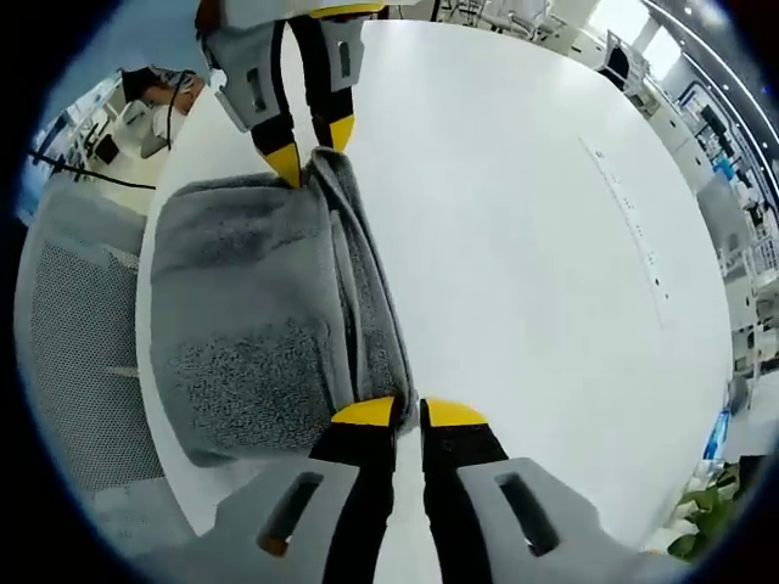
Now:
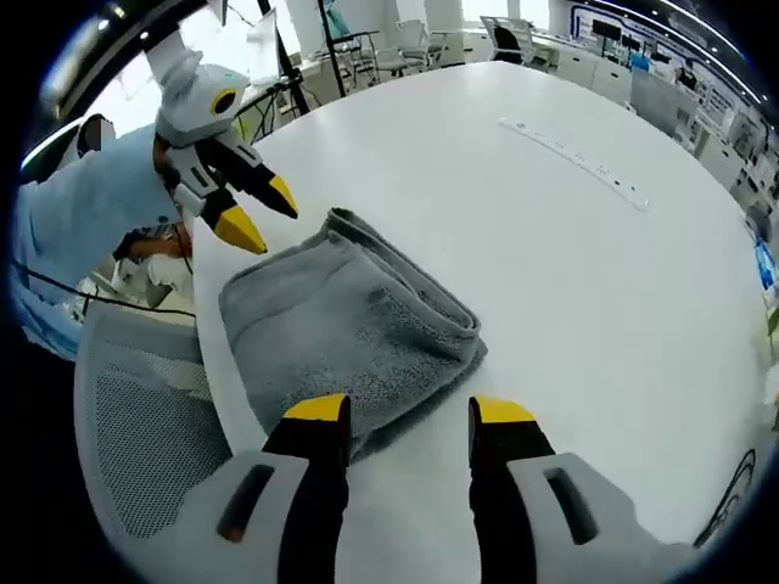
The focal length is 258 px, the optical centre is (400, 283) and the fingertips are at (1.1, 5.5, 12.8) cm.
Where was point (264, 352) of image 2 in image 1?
[175, 310]
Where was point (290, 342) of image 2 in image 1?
[203, 314]
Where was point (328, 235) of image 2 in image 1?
[308, 181]
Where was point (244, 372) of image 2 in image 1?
[152, 320]
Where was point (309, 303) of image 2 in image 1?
[244, 273]
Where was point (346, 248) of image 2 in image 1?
[318, 213]
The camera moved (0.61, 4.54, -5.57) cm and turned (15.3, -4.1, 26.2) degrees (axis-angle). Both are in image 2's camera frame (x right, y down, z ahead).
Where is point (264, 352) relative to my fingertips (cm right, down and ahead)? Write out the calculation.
Match in image 1: (175, 310)
Lens distortion: too large to triangulate
Depth by eye ~ 16.3 cm
Right of the camera ~ -9.8 cm
Down from the camera ~ 5.0 cm
From the fingertips = (right, down, depth) - fingertips = (-9.8, 5.0, 16.3) - (1.1, 5.5, 12.8) = (-10.9, -0.5, 3.5) cm
Would the fingertips close on that exact spot? no
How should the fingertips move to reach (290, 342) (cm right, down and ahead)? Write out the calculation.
Match in image 1: (203, 314)
Lens distortion: too large to triangulate
Depth by eye ~ 16.5 cm
Right of the camera ~ -7.7 cm
Down from the camera ~ 4.1 cm
From the fingertips = (right, down, depth) - fingertips = (-7.7, 4.1, 16.5) - (1.1, 5.5, 12.8) = (-8.8, -1.4, 3.7) cm
Would the fingertips close on that exact spot? no
